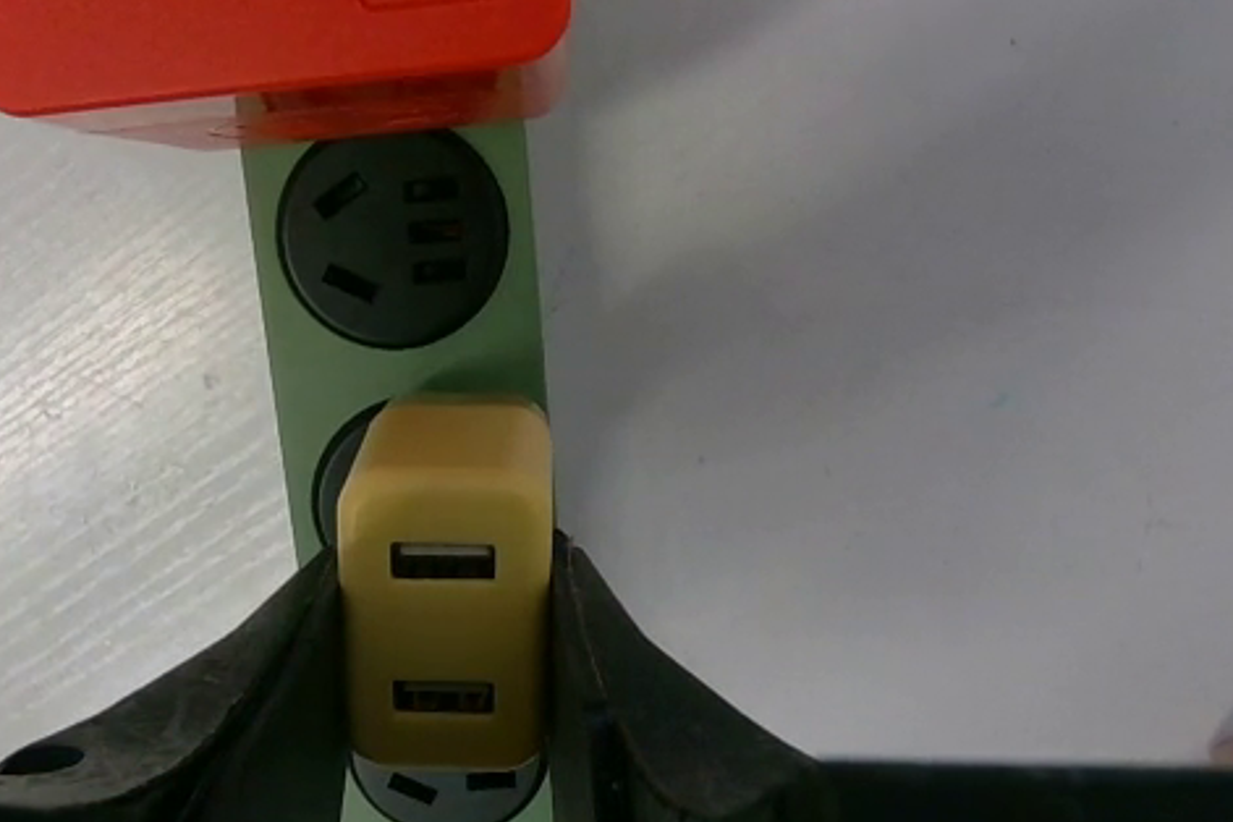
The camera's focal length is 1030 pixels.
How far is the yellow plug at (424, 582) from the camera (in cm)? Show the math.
True size ~ 2.5 cm
Edge pixels: (341, 582), (548, 582)
Apparent size = 548 - 341 = 207 px
Depth = focal length * true size / apparent size = 1030 * 2.5 / 207 = 12.4 cm
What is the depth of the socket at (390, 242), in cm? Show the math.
True size ~ 3.6 cm
Edge pixels: (282, 254), (508, 231)
Apparent size = sqrt((508 - 282)**2 + (254 - 231)**2) = 227 px
Depth = focal length * true size / apparent size = 1030 * 3.6 / 227 = 16.3 cm
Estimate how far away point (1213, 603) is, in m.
0.20
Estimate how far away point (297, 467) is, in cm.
17.2
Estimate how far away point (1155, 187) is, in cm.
18.6
